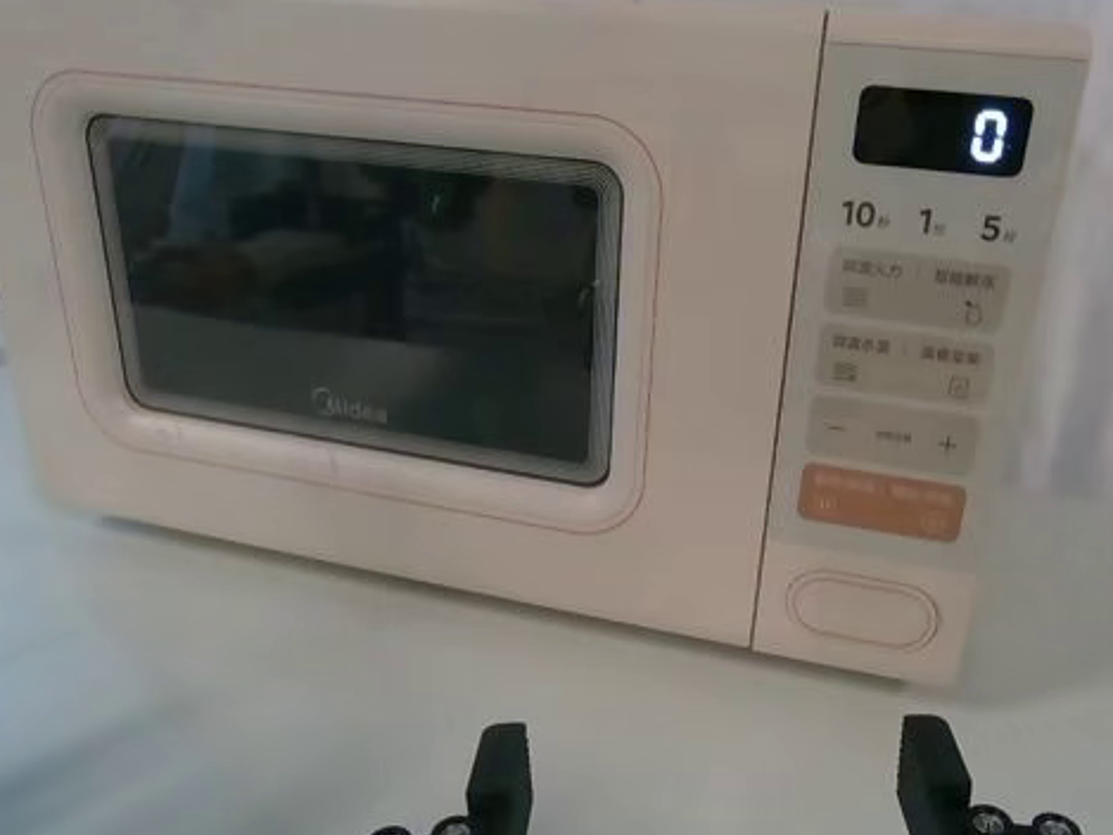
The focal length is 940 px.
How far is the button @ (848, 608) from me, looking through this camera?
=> roughly 35.9 cm
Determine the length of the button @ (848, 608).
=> roughly 5.6 cm
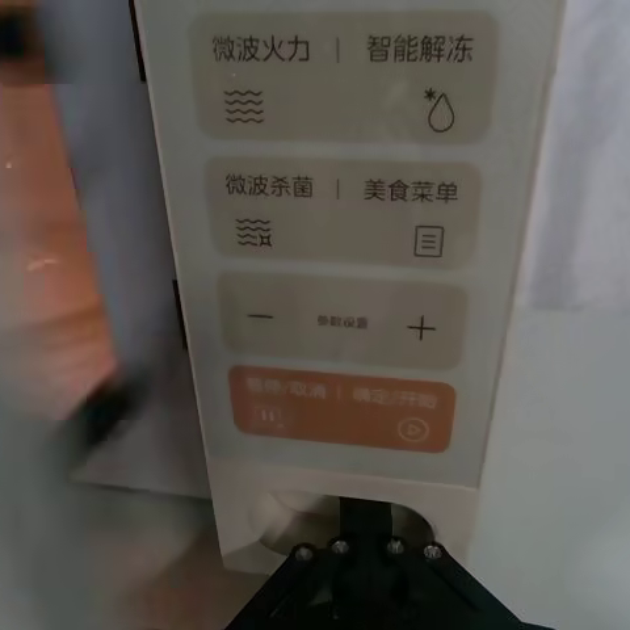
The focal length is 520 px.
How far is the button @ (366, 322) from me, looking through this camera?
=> roughly 12.2 cm
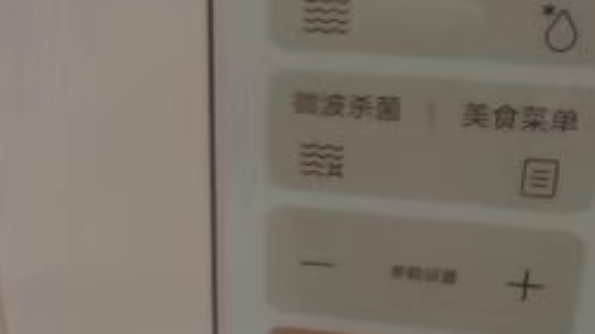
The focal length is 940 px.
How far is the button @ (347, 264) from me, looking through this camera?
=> roughly 17.9 cm
